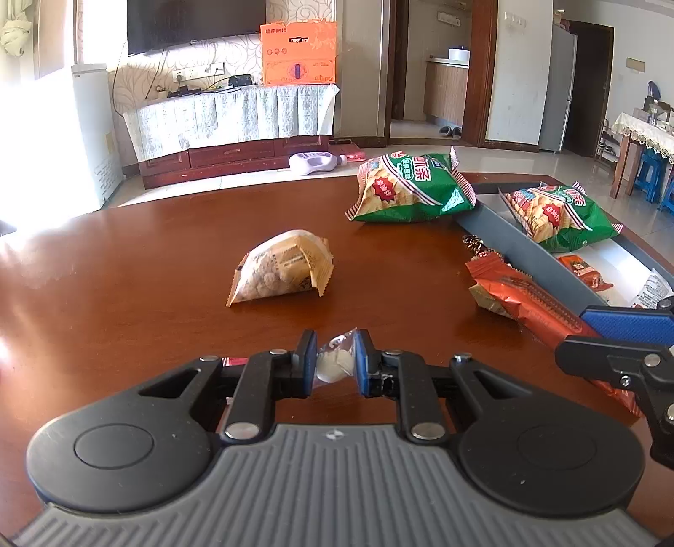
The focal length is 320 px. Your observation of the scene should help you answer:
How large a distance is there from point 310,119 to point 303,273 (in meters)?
1.672

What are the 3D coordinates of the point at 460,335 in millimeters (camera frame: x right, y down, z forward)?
(91, 54, 214)

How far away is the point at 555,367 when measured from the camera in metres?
0.181

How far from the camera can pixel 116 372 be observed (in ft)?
0.568

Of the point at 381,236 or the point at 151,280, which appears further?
the point at 381,236

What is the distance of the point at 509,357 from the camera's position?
0.195 metres

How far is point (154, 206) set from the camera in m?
0.390

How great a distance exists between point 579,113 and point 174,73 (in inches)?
181.08

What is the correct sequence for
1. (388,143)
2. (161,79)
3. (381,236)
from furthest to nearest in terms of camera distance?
(388,143)
(161,79)
(381,236)

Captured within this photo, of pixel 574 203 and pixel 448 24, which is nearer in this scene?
pixel 574 203

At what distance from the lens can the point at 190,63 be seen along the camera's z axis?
1.614 metres

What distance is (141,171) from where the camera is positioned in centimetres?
156.8

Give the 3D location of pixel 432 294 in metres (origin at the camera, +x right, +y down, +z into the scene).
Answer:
(0.079, 0.027, 0.251)

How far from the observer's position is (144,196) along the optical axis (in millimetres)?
1552

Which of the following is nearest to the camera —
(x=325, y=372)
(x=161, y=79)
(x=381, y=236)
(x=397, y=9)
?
(x=325, y=372)

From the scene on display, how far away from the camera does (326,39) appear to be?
1396mm

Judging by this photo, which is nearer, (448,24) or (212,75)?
(212,75)

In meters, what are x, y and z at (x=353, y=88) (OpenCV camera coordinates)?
(0.119, -1.230, 2.002)

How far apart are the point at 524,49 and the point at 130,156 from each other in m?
3.447

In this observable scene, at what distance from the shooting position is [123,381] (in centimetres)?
16.8

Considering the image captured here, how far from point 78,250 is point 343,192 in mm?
366

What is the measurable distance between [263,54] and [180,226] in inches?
60.68

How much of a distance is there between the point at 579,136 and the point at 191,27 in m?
4.568
